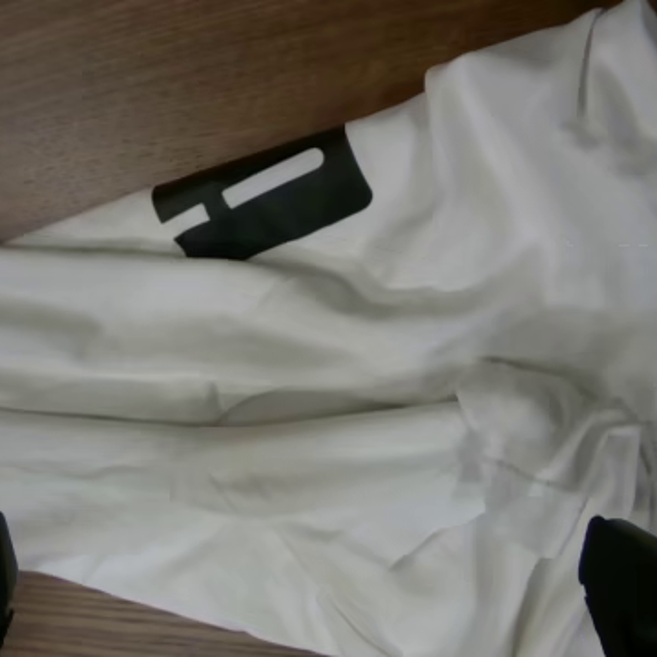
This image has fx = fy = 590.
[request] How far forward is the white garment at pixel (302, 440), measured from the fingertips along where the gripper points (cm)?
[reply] 11.6
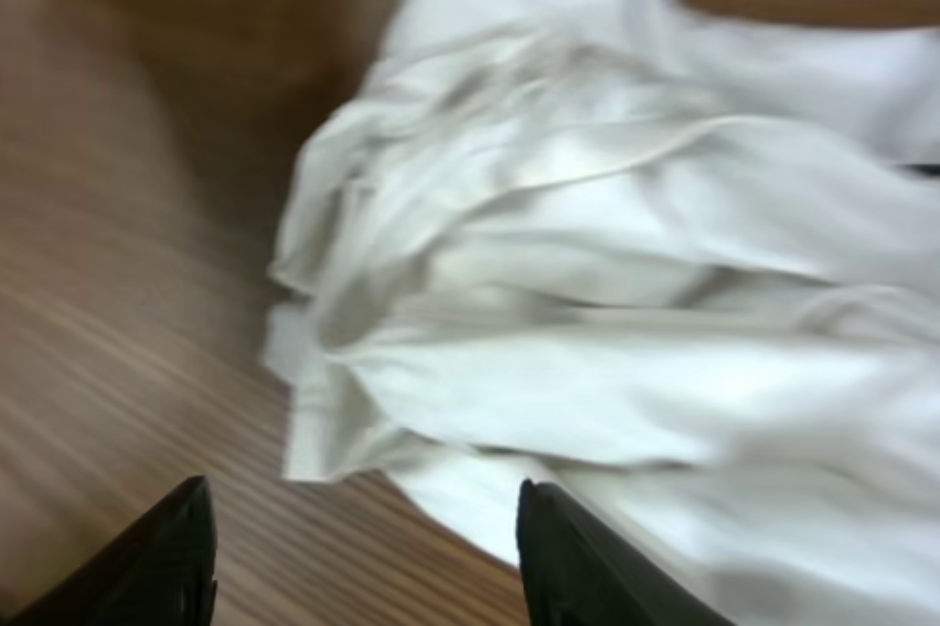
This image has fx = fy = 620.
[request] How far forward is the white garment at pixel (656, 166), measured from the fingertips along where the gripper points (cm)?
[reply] 9.0
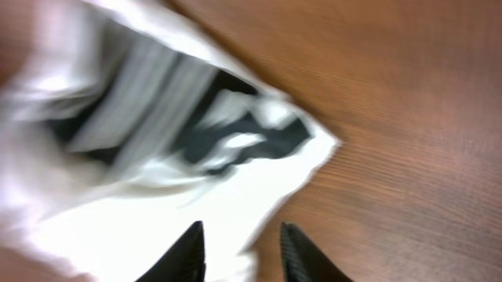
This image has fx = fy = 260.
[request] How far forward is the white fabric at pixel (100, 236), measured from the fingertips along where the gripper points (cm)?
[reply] 10.1
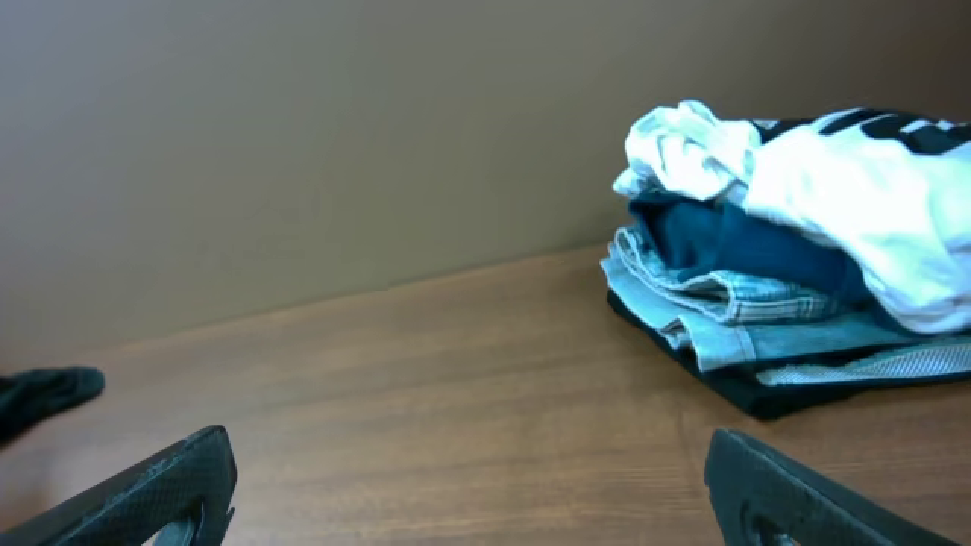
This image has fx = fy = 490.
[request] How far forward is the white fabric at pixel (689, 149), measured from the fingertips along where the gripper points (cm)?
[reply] 30.7
